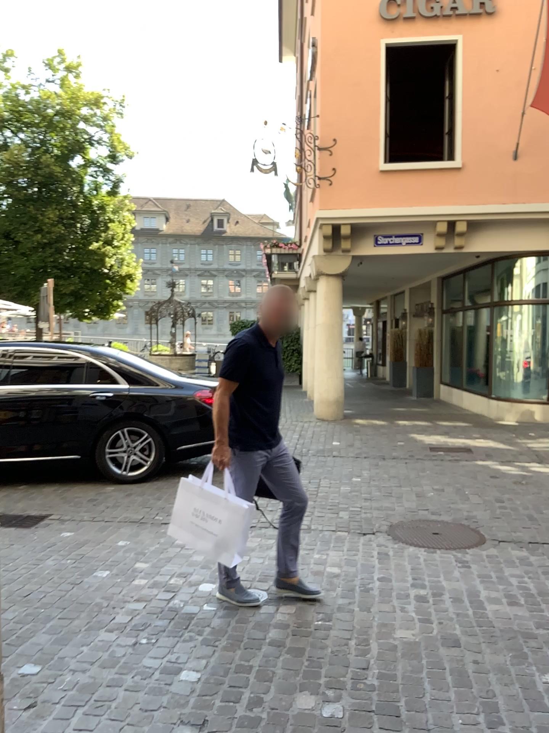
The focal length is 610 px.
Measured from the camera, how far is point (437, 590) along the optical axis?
3643mm

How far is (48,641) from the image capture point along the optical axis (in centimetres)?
298

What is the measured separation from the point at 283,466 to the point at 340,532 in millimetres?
1496

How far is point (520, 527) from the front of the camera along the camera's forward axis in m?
4.88

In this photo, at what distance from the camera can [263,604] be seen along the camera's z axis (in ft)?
11.1

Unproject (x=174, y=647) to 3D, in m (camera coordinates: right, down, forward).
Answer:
(-0.48, 1.34, 2.91)

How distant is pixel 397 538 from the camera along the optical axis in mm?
4574

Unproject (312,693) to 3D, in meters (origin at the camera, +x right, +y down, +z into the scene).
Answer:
(0.15, 1.36, 2.54)

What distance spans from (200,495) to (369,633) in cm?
110

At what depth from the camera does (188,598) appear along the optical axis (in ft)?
11.4

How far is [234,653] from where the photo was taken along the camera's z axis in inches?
112

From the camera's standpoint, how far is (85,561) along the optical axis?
411cm

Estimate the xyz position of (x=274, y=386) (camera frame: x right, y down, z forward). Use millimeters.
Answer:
(-6, 121, 3346)

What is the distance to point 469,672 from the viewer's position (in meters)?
2.71

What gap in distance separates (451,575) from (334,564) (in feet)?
2.44
